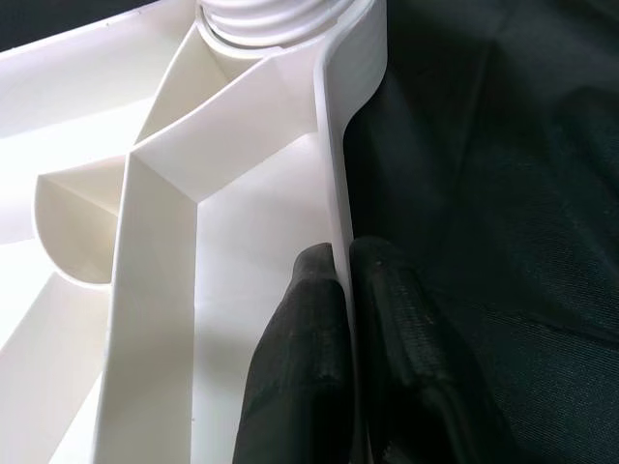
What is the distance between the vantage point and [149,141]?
0.456 ft

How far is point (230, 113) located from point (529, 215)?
0.11m

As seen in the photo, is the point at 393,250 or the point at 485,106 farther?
the point at 485,106

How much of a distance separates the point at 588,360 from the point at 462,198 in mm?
60

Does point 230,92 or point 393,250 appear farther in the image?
point 230,92

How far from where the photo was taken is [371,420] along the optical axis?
2.61 inches

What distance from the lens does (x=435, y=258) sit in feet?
0.42

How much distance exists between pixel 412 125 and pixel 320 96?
6.6 cm

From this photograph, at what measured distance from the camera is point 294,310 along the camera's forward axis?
6.5 centimetres

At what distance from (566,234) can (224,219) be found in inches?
4.70

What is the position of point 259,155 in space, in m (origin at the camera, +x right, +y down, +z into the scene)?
(-0.021, -0.030, 0.156)

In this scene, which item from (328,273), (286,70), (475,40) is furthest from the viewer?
(475,40)

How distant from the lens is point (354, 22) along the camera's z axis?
0.12 metres

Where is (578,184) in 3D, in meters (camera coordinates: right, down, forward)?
(0.088, -0.015, 0.130)

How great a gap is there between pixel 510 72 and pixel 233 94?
0.11m

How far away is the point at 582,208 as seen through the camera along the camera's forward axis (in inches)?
4.98

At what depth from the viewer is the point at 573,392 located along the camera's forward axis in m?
0.10

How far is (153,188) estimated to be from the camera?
0.15 meters

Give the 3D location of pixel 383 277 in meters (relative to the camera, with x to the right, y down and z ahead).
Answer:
(0.012, 0.008, 0.070)

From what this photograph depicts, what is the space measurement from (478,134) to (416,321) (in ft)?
0.35

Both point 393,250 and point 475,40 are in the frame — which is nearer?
point 393,250

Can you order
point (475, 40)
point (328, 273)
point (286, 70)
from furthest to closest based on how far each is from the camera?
1. point (475, 40)
2. point (286, 70)
3. point (328, 273)

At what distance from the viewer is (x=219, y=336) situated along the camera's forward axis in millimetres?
135
